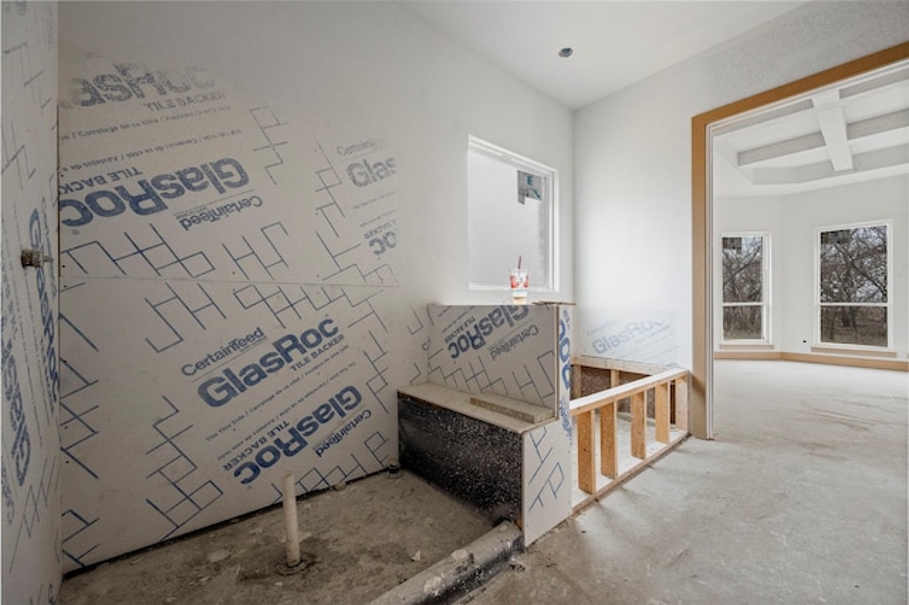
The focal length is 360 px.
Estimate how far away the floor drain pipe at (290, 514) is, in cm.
125.8
